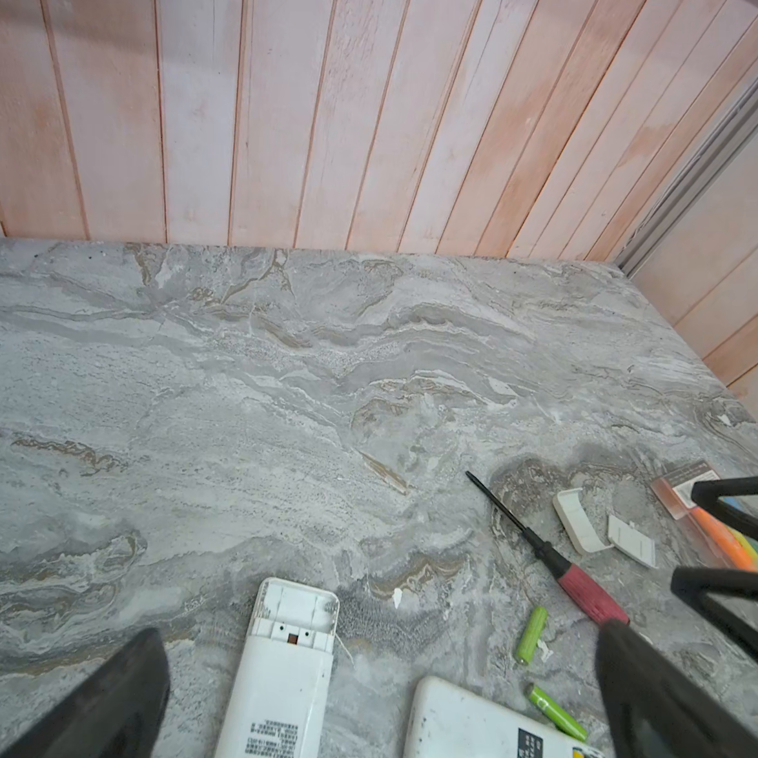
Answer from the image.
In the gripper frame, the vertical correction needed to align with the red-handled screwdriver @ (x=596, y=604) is 19.9 centimeters down.
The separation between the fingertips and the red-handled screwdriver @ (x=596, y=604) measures 31.7 centimeters.
